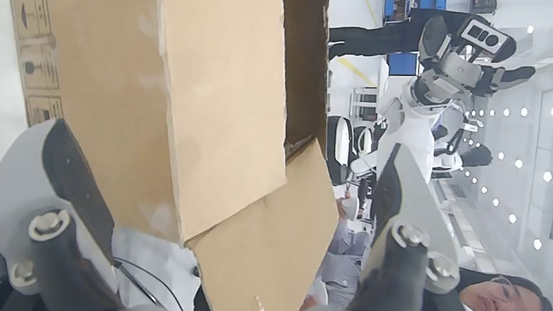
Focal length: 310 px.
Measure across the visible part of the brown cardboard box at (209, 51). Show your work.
Actual size ≈ 33.1 cm
Edges: (16, 36), (326, 61)
Size in pixels = √((326 - 16)² + (61 - 36)²) = 311 px
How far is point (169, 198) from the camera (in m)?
0.19
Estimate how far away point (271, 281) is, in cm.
26.7
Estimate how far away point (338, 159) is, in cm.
310.5
